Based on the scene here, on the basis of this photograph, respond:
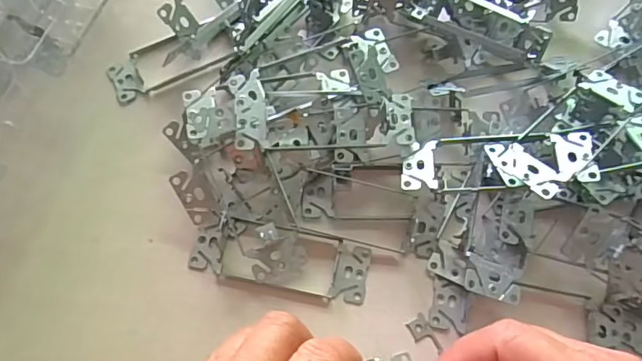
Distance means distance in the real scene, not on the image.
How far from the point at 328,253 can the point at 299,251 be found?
1.8 cm

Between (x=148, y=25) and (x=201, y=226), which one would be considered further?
(x=148, y=25)

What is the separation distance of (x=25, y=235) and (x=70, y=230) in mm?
26

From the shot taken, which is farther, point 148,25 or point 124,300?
point 148,25

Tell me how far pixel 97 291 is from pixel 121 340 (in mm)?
34

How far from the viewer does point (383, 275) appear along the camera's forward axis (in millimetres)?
302

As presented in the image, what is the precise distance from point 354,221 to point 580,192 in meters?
0.136

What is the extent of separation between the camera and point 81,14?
1.103 ft

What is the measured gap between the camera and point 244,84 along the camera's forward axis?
319 millimetres

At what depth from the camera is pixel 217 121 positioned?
0.987 ft

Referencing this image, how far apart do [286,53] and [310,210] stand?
10.4 centimetres

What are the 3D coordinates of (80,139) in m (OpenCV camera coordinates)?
(-0.161, -0.028, 0.341)

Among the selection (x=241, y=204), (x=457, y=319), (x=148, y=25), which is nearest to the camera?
(x=457, y=319)

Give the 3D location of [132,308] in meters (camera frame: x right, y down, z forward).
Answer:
(-0.112, 0.076, 0.300)

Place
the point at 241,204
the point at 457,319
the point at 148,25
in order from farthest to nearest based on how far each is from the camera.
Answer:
the point at 148,25 > the point at 241,204 > the point at 457,319

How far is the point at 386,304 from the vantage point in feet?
0.971

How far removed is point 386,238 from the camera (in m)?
0.310

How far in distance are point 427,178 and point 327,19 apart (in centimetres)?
14.0

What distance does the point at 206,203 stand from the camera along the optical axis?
11.96 inches

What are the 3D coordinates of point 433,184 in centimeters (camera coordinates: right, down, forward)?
(6.5, 0.2, 29.4)

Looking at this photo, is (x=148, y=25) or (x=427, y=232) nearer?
(x=427, y=232)

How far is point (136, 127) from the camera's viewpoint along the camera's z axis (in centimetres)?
34.4

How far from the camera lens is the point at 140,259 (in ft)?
1.018
